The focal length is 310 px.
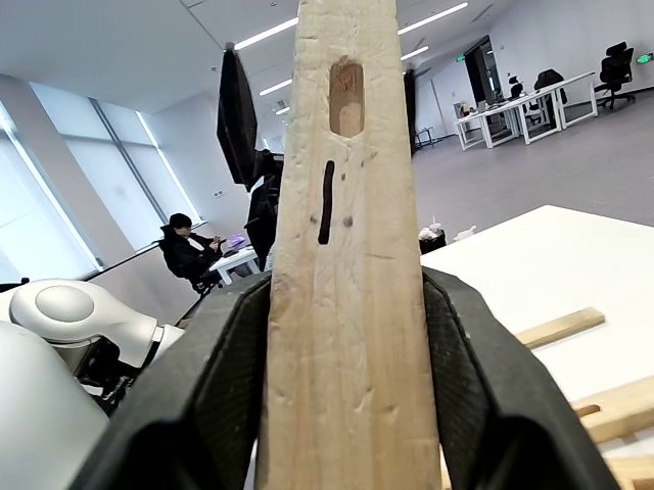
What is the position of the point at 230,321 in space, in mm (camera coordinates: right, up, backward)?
(-22, -13, -64)

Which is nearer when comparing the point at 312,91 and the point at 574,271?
the point at 312,91

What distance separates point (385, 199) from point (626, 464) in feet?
1.028

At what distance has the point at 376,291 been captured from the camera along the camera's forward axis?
7.8 centimetres

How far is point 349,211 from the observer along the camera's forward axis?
3.29 inches

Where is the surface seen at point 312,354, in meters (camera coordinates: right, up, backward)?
(-0.006, -0.022, -0.073)

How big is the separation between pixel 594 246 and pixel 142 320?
71.2 centimetres

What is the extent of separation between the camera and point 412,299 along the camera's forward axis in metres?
0.077

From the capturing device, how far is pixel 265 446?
0.224 feet

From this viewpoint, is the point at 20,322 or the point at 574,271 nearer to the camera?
the point at 20,322

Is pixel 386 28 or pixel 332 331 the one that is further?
pixel 386 28

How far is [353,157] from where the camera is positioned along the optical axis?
0.291ft

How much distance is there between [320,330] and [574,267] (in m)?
0.603

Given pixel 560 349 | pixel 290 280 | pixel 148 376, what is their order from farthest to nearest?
pixel 560 349
pixel 290 280
pixel 148 376

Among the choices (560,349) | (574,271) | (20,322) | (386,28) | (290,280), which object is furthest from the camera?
(574,271)

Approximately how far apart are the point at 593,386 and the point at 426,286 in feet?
1.233

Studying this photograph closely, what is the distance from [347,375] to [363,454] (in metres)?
0.016

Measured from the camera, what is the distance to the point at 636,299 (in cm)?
40.8

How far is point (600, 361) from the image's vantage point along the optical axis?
0.352 metres

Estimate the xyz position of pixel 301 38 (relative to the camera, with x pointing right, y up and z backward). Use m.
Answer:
(-0.012, 0.072, -0.100)

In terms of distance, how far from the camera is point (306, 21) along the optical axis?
0.102 m

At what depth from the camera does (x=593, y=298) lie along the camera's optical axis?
1.458 feet

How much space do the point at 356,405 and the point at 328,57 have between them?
10.0 cm
